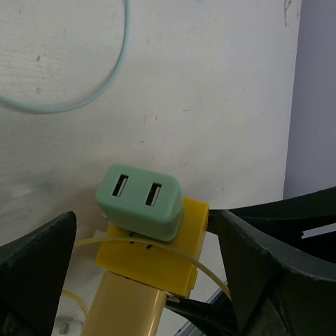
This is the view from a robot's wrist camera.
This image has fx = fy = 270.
### What distance is the green two-port USB plug at column 140, row 202 from the camera at? Report lengths in cm.
It's roughly 13.4 centimetres from the lens.

### What distance is the point at column 29, row 121 from the camera at? Report lengths in cm.
It's roughly 16.4 centimetres from the lens.

### What distance is the point at column 170, row 247 from the camera at? Report lengths in cm.
It's roughly 16.1 centimetres from the lens.

### What distance is the point at column 60, row 45 from the camera at? Report lengths in cm.
It's roughly 17.2 centimetres from the lens.

### What distance is the point at column 117, row 107 from the camera at? Report lengths in cm.
It's roughly 21.5 centimetres from the lens.

### What distance is the point at column 0, row 69 from the camera at? Report lengths in cm.
It's roughly 14.8 centimetres from the lens.

